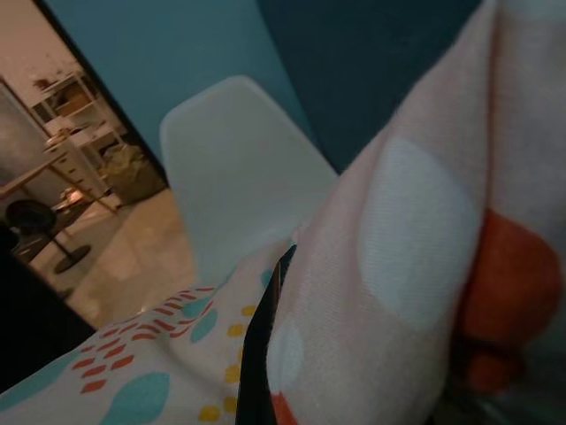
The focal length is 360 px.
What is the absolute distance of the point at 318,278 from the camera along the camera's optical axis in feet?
0.213

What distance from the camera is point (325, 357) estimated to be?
2.37 inches

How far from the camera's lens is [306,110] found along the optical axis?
0.746 metres

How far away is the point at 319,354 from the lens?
6.1 centimetres

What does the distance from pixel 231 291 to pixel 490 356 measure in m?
0.075

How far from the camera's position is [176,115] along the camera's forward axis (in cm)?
82.2

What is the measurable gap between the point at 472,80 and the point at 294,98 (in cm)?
78.6

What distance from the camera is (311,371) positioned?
6.1 centimetres

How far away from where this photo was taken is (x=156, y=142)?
33.89 inches

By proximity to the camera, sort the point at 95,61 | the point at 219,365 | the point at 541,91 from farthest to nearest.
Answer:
the point at 95,61
the point at 219,365
the point at 541,91

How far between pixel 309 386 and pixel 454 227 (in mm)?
35

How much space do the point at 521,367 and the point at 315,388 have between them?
3.5 cm

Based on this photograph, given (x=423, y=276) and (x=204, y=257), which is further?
(x=204, y=257)

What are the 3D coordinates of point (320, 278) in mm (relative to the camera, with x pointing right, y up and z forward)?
(7, -13, 65)

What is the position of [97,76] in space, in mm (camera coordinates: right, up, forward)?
(-412, 290, 799)

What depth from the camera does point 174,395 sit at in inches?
3.71

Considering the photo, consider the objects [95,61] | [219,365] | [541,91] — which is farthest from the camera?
[95,61]

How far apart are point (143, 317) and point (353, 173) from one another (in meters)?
0.116

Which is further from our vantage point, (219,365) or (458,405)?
(219,365)

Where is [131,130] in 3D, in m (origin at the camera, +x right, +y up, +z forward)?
(-0.359, 0.181, 0.850)

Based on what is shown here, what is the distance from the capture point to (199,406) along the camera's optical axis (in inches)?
3.53

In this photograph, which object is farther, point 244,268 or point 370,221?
point 244,268
